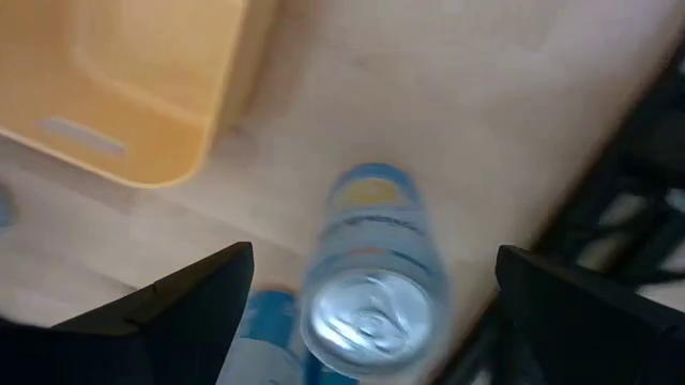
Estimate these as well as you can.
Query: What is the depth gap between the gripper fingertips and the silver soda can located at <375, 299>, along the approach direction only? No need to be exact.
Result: Something like 0.01m.
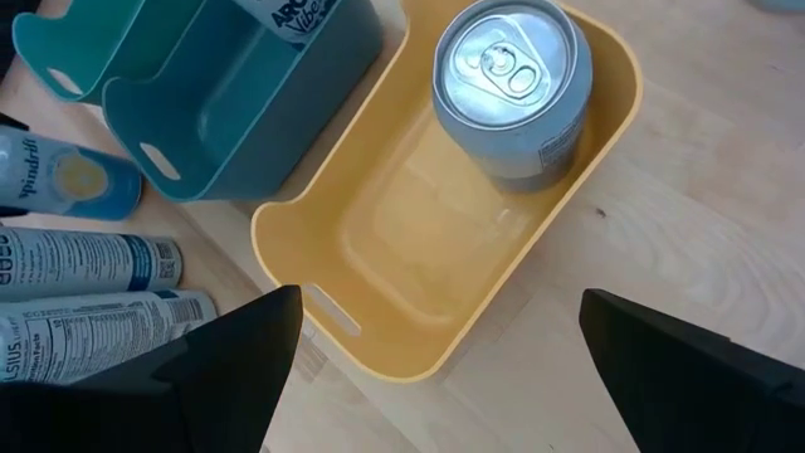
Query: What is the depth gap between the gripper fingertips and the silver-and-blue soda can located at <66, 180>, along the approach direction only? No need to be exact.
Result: Something like 0.22m.
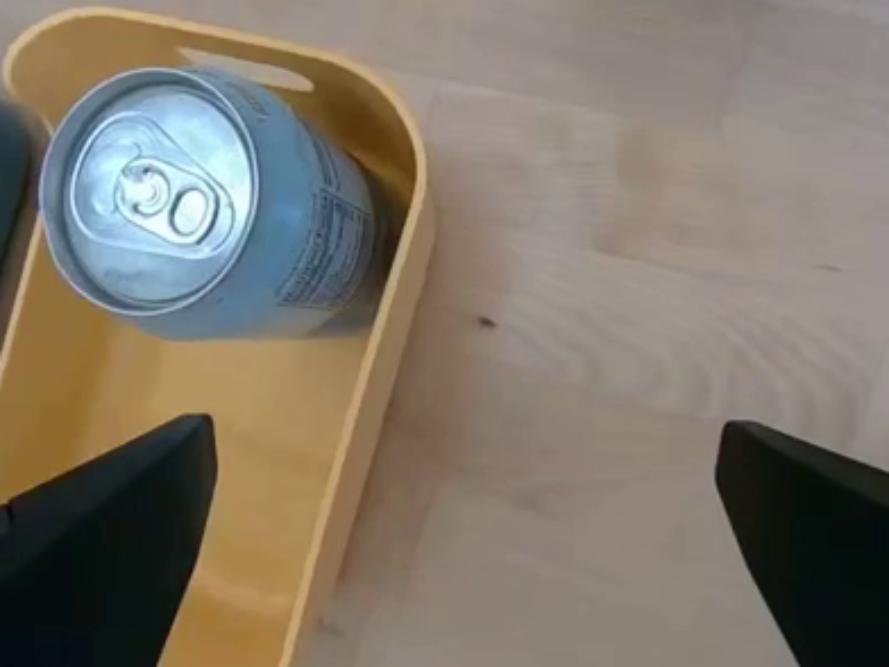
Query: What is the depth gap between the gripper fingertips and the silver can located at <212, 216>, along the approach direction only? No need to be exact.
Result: Something like 0.06m.
